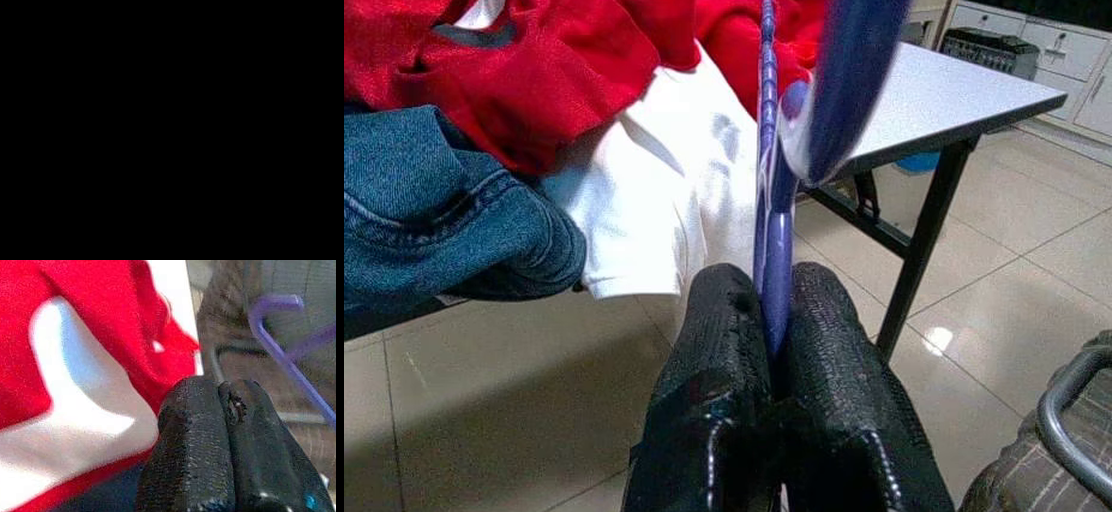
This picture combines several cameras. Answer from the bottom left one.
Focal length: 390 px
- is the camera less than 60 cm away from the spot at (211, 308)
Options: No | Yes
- No
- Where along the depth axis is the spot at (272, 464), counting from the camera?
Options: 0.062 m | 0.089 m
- 0.062 m
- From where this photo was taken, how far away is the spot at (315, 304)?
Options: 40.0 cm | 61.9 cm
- 61.9 cm
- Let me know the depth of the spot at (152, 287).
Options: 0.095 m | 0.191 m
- 0.191 m
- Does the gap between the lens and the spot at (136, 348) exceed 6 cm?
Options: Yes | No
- Yes
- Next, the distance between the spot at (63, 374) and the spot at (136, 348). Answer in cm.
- 2.3 cm
